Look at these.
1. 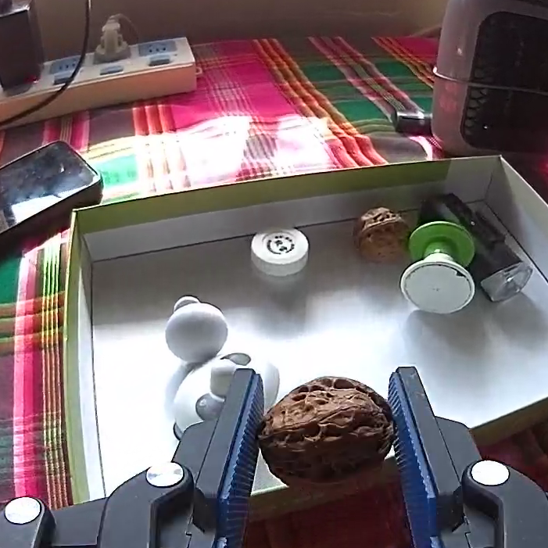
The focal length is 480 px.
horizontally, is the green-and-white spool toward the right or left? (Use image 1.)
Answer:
right
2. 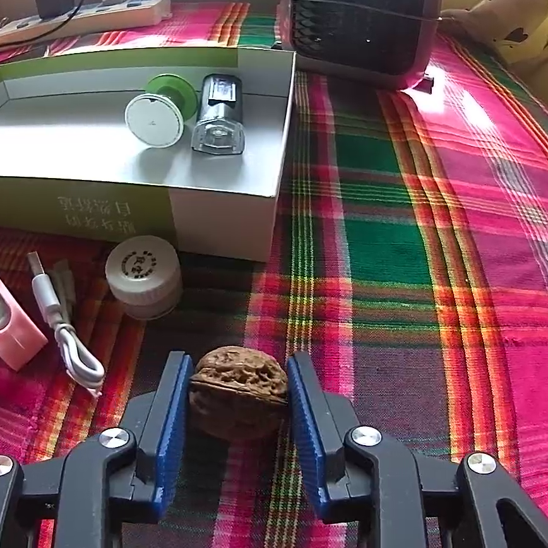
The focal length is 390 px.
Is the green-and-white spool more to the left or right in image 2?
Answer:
left
